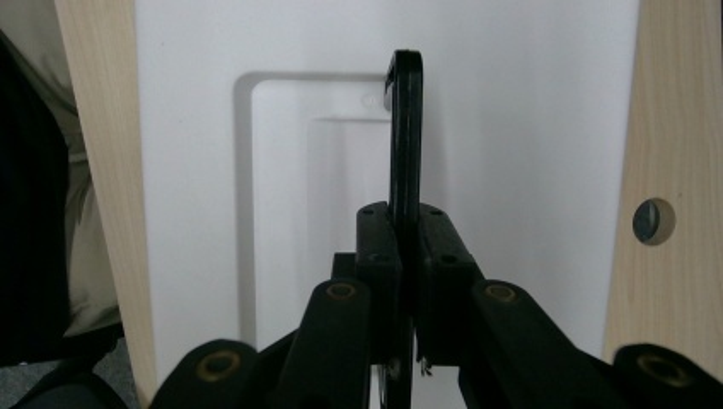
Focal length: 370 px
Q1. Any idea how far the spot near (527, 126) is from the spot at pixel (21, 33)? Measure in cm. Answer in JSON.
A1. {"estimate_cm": 45.6}

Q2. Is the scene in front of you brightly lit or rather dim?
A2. The scene is rather dim, with the black parts looking especially dark.

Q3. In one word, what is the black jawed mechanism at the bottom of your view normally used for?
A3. Gripping

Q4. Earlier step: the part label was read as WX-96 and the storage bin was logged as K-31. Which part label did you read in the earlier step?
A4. The part label read earlier was WX-96.

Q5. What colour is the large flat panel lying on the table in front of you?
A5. White or pale grey

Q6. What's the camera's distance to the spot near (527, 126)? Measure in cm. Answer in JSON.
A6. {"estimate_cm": 15.1}

